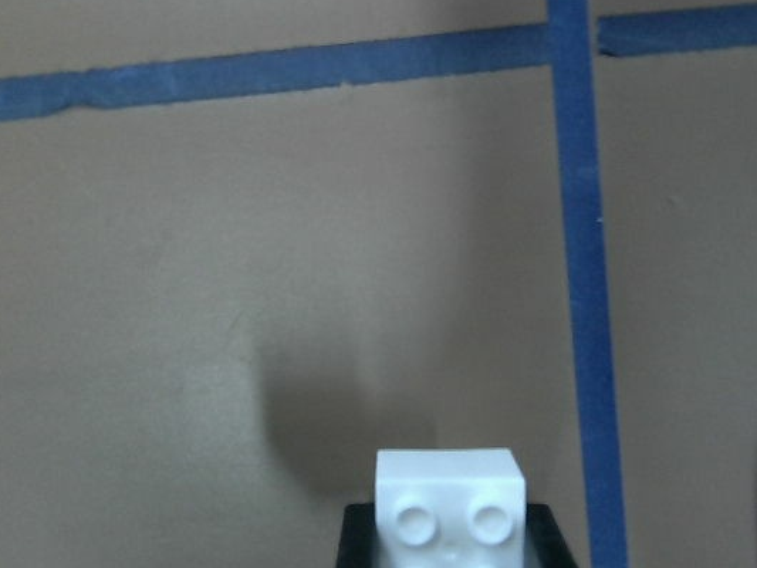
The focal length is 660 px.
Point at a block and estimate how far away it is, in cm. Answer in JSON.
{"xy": [448, 504], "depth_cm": 14.2}
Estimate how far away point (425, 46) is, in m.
0.164
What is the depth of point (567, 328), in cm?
17.3
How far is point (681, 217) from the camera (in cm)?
17.1
